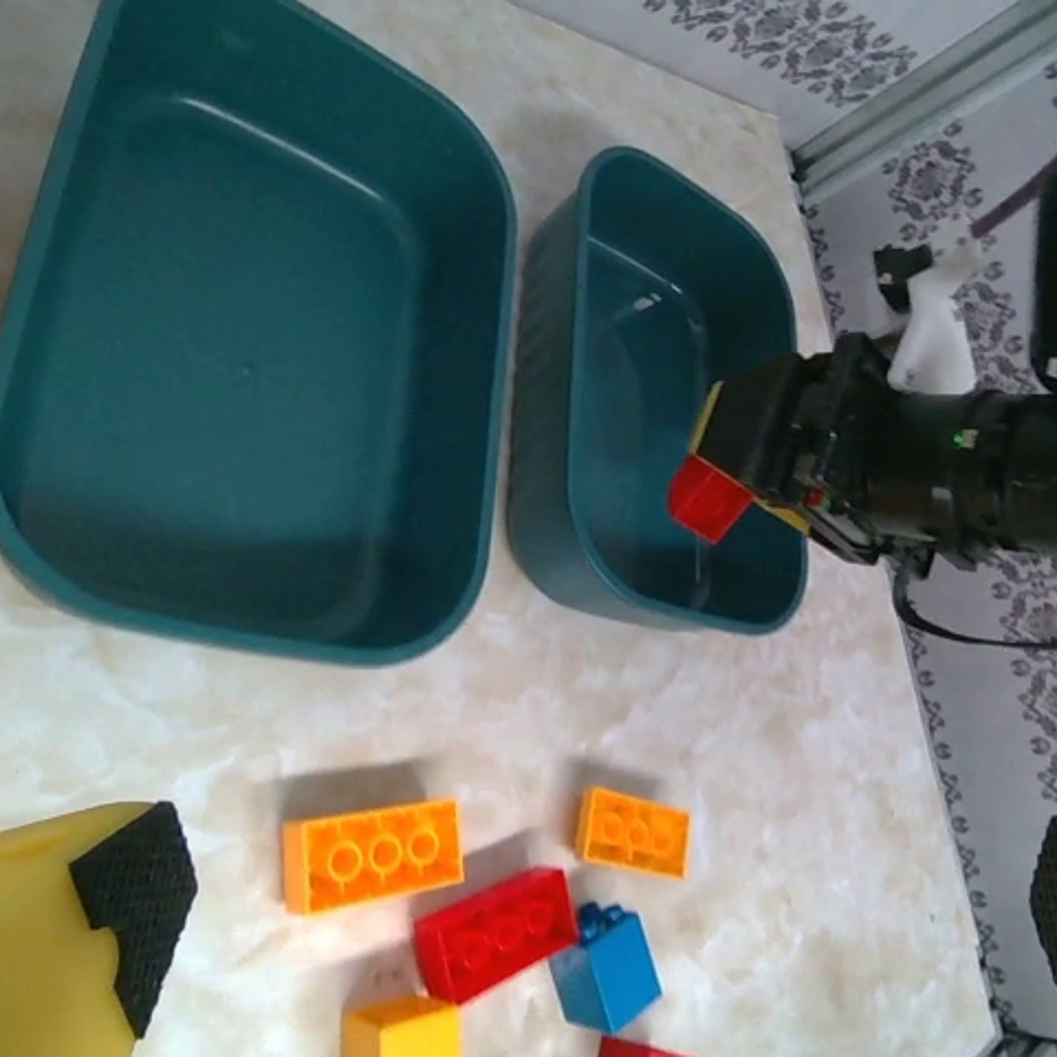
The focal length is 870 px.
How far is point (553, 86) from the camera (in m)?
0.516
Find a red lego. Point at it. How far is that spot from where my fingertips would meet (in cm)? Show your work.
Where the fingertips would meet: at (611, 852), depth ≈ 9.4 cm
Red lego: at (707, 496), depth ≈ 39.9 cm
Forward = object depth - fingertip depth = 39.9 - 9.4 = 30.5 cm
Right of the fingertips ≈ 4.7 cm
Down from the fingertips ≈ -5.2 cm
Distance = sqrt(forward^2 + right^2 + down^2) = sqrt(30.5^2 + 4.7^2 + (-5.2)^2) = 31.3 cm
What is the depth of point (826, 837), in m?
0.528
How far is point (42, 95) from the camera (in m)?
0.322
